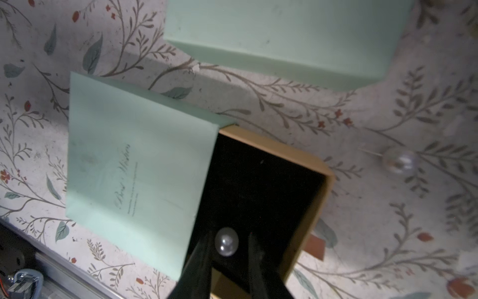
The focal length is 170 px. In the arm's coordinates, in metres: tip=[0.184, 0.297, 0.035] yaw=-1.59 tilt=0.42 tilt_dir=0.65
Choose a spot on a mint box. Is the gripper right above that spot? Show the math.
Mint box: pixel (134, 166)
Spot straight below the gripper: (242, 216)
Offset right in the picture ≈ -0.056 m
Offset up in the picture ≈ 0.040 m
Picture right, in the arm's axes = (cos(yaw), sin(yaw)) = (cos(-1.59), sin(-1.59)) = (-0.019, -1.000)
Picture up, in the arm's axes = (-sin(yaw), cos(yaw)) = (1.000, -0.019)
Move = offset right * picture right + offset up * picture up = -0.056 * (-0.019, -1.000) + 0.040 * (1.000, -0.019) = (0.041, 0.055) m
Goal = tip + move = (0.184, 0.297) + (0.041, 0.055) = (0.225, 0.352) m
Distance to move = sqrt(0.041^2 + 0.055^2) = 0.069 m
Lined up (within 0.02 m)? 0.069 >= 0.02, so no
